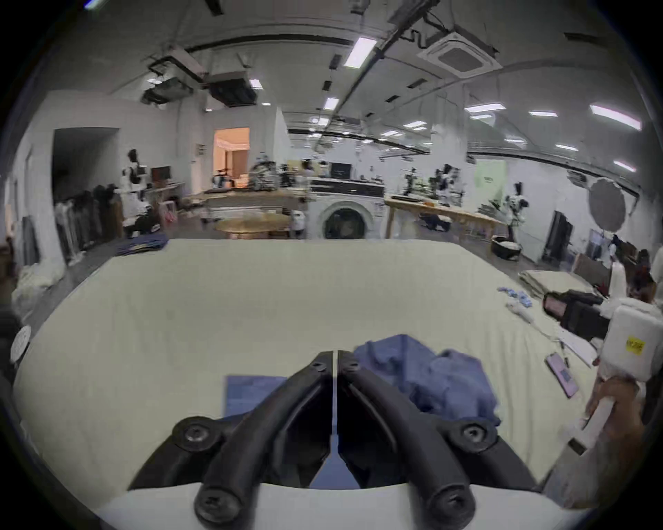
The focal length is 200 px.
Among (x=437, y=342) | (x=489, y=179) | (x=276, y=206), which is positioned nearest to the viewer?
(x=437, y=342)

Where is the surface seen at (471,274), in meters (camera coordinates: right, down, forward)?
(0.638, 0.039, 0.757)

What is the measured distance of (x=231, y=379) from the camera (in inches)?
11.14

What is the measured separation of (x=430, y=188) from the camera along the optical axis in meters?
4.738

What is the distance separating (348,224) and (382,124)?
791.1 cm

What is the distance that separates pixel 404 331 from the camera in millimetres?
443

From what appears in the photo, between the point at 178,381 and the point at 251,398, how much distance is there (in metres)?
0.146

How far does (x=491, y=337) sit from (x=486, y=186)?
532.5cm

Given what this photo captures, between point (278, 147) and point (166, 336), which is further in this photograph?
point (278, 147)

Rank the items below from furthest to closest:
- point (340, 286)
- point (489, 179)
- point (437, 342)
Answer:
point (489, 179)
point (340, 286)
point (437, 342)

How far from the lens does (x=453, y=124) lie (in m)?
4.636

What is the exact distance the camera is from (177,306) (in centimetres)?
41.2

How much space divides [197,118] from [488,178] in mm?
8142

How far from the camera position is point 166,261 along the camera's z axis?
0.603 meters

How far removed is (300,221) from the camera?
5.435 feet

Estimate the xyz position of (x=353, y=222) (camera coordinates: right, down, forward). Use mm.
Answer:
(173, -341, 1520)

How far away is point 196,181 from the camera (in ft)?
15.069

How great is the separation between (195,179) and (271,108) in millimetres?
3111

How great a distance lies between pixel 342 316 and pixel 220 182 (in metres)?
3.506

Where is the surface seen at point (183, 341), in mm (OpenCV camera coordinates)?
(-319, 163, 324)

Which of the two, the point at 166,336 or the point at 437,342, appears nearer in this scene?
the point at 166,336

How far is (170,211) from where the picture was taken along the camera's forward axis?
3132 millimetres

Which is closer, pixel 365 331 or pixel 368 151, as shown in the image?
pixel 365 331
